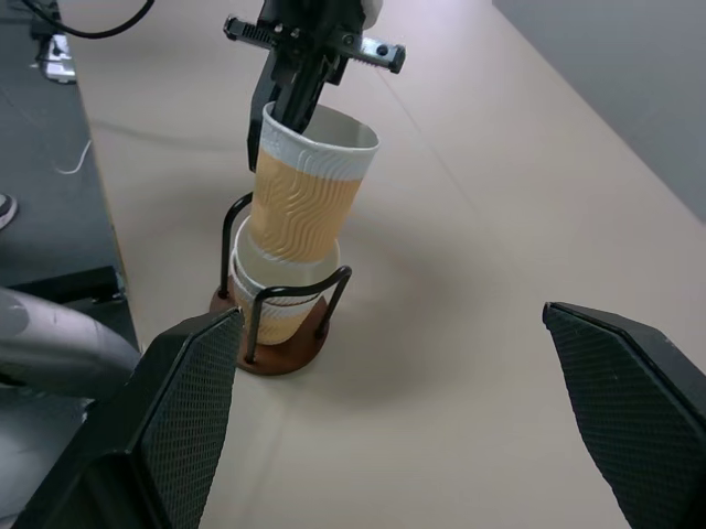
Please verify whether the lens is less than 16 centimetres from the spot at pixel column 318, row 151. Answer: no
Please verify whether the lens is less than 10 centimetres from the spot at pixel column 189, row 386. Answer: yes
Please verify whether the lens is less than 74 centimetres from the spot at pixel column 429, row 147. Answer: yes
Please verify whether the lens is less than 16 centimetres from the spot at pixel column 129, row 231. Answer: no
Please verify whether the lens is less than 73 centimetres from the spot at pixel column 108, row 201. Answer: yes
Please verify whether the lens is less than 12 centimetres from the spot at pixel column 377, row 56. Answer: no
